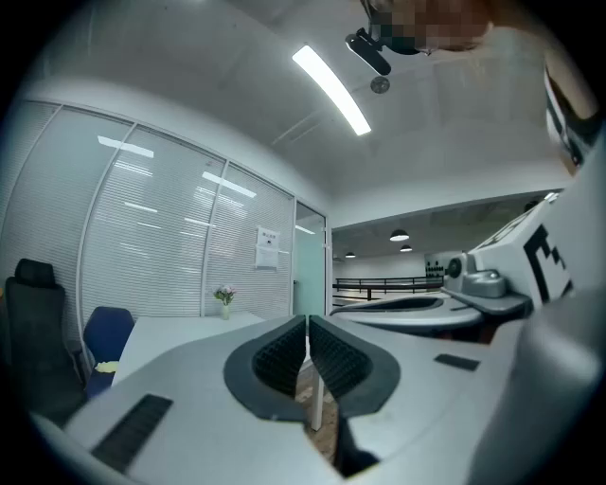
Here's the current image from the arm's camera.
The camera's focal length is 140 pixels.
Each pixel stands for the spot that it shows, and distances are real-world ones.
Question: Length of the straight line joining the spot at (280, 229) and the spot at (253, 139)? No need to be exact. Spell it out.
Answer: one hundred thirty-eight centimetres

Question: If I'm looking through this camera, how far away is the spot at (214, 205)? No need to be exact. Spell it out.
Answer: one hundred twenty-seven centimetres

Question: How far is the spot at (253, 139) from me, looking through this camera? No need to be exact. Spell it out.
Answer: one hundred seventy centimetres

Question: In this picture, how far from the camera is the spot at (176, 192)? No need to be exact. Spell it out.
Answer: ninety-nine centimetres

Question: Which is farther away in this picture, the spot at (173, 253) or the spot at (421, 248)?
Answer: the spot at (421, 248)

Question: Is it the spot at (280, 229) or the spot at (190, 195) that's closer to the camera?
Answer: the spot at (190, 195)

